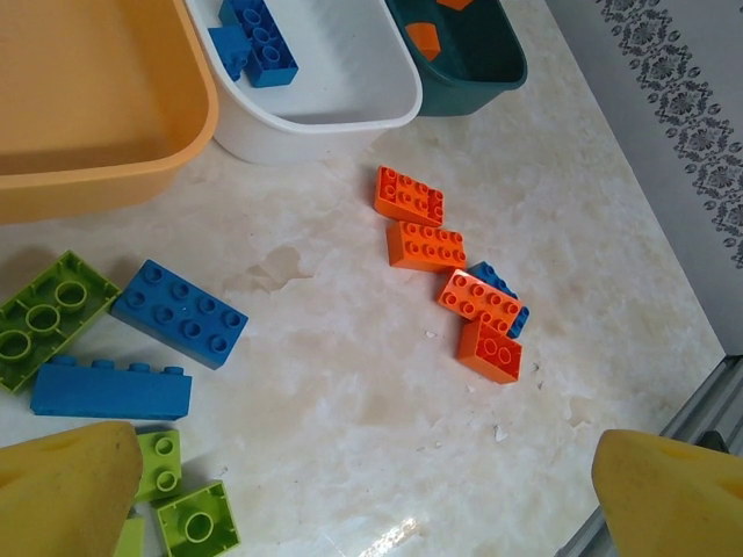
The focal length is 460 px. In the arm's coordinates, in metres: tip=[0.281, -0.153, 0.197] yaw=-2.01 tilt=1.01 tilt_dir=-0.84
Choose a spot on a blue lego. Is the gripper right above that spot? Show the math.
Blue lego: pixel (171, 310)
Spot straight below the gripper: (182, 473)
Gap right in the picture ≈ -0.021 m
Gap up in the picture ≈ 0.078 m
Picture right, in the arm's axes = (cos(yaw), sin(yaw)) = (cos(-2.01), sin(-2.01)) = (-0.425, -0.905)
Picture up, in the arm's axes = (-sin(yaw), cos(yaw)) = (0.905, -0.425)
Move = gap right × picture right + gap up × picture up = -0.021 × (-0.425, -0.905) + 0.078 × (0.905, -0.425) = (0.080, -0.014) m
New position = tip + move = (0.281, -0.153) + (0.080, -0.014) = (0.361, -0.167) m
Length of the move = √(0.080² + (-0.014)²) = 0.081 m
Lined up (within 0.02 m)? 0.081 ≥ 0.02, so no
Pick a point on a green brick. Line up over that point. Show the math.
Green brick: pixel (197, 525)
Spot straight below the gripper: (182, 473)
Gap right in the picture ≈ 0.010 m
Gap up in the picture ≈ -0.023 m
Picture right, in the arm's axes = (cos(yaw), sin(yaw)) = (cos(-2.01), sin(-2.01)) = (-0.425, -0.905)
Picture up, in the arm's axes = (-sin(yaw), cos(yaw)) = (0.905, -0.425)
Move = gap right × picture right + gap up × picture up = 0.010 × (-0.425, -0.905) + (-0.023) × (0.905, -0.425) = (-0.025, 0.001) m
New position = tip + move = (0.281, -0.153) + (-0.025, 0.001) = (0.256, -0.152) m
Length of the move = √((-0.025)² + 0.001²) = 0.025 m
Lined up before moving (within 0.02 m)? 0.025 ≥ 0.02, so no
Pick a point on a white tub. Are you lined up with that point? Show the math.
White tub: pixel (354, 89)
Spot straight below the gripper: (182, 473)
Gap right in the picture ≈ 0.087 m
Gap up in the picture ≈ 0.302 m
Picture right, in the arm's axes = (cos(yaw), sin(yaw)) = (cos(-2.01), sin(-2.01)) = (-0.425, -0.905)
Picture up, in the arm's axes = (-sin(yaw), cos(yaw)) = (0.905, -0.425)
Move = gap right × picture right + gap up × picture up = 0.087 × (-0.425, -0.905) + 0.302 × (0.905, -0.425) = (0.236, -0.207) m
New position = tip + move = (0.281, -0.153) + (0.236, -0.207) = (0.517, -0.360) m
Length of the move = √(0.236² + (-0.207)²) = 0.314 m
Lined up (within 0.02 m)? 0.314 ≥ 0.02, so no
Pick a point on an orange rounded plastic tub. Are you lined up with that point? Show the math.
Orange rounded plastic tub: pixel (109, 93)
Spot straight below the gripper: (182, 473)
Gap right in the picture ≈ -0.080 m
Gap up in the picture ≈ 0.214 m
Picture right, in the arm's axes = (cos(yaw), sin(yaw)) = (cos(-2.01), sin(-2.01)) = (-0.425, -0.905)
Picture up, in the arm's axes = (-sin(yaw), cos(yaw)) = (0.905, -0.425)
Move = gap right × picture right + gap up × picture up = -0.080 × (-0.425, -0.905) + 0.214 × (0.905, -0.425) = (0.228, -0.019) m
New position = tip + move = (0.281, -0.153) + (0.228, -0.019) = (0.509, -0.172) m
Length of the move = √(0.228² + (-0.019)²) = 0.229 m
Lined up (within 0.02 m)? 0.229 ≥ 0.02, so no
